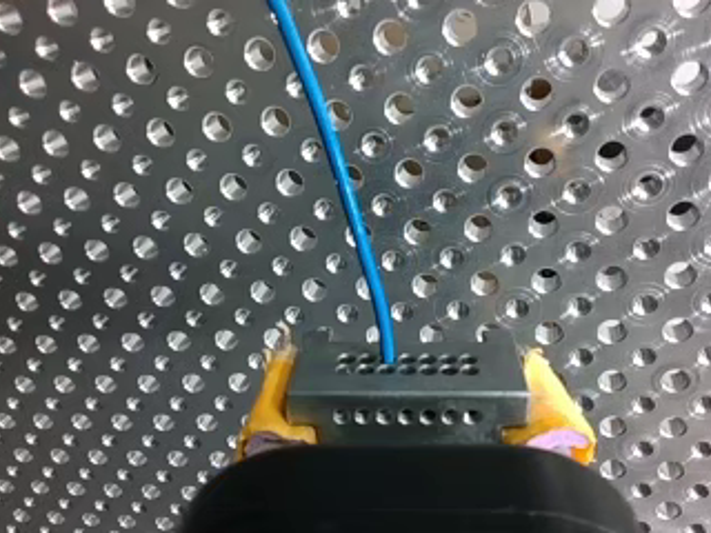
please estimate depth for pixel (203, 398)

Approximately 27.5 centimeters

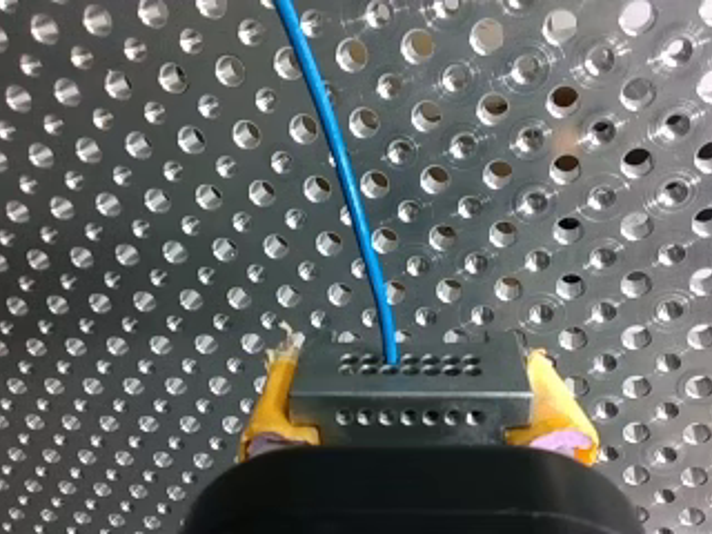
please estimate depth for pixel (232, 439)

Approximately 28.8 centimeters

